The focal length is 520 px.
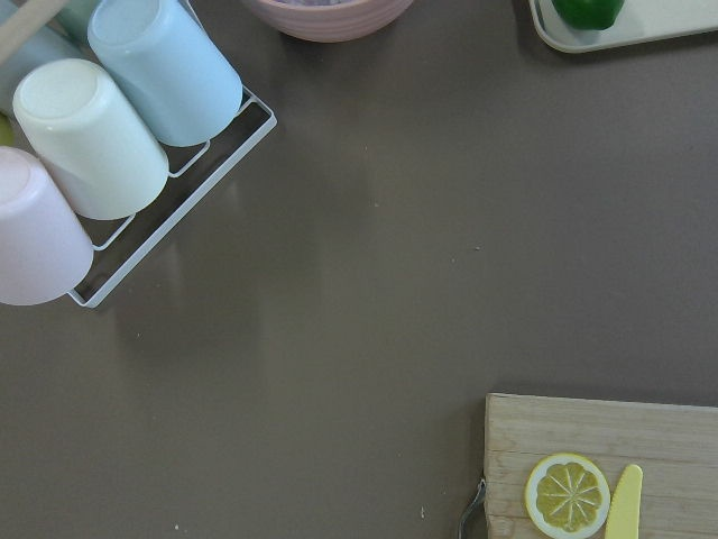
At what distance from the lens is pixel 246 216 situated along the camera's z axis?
44.3 centimetres

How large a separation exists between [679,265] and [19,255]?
46.6 cm

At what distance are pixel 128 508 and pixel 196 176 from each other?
0.271 meters

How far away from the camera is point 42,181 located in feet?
0.991

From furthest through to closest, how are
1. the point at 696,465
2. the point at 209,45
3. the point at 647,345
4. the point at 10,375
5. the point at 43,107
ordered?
the point at 10,375 → the point at 647,345 → the point at 696,465 → the point at 209,45 → the point at 43,107

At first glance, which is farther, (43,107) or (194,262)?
(194,262)

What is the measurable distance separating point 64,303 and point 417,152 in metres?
0.324

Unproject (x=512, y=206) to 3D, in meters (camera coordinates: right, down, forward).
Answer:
(0.125, -0.055, 0.429)

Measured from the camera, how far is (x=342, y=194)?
0.441 m

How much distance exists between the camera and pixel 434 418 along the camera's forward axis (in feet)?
1.312

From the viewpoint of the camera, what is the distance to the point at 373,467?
0.396 meters

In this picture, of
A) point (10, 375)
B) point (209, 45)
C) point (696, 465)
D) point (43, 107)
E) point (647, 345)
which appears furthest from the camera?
point (10, 375)

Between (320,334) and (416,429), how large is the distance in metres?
0.105

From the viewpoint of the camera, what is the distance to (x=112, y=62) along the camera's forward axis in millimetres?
306

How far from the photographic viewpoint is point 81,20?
34.5 cm

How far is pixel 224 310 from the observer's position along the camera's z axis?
42.8cm

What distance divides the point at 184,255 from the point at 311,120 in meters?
0.159

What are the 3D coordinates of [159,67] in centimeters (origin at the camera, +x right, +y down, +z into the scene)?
(-11.9, -12.2, 31.0)

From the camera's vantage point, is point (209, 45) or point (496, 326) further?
point (496, 326)

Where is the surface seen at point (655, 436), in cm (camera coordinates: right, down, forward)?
(21.3, 11.7, 37.3)

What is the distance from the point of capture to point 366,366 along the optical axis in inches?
16.19

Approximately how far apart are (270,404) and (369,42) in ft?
1.067

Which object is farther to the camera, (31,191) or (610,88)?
(610,88)
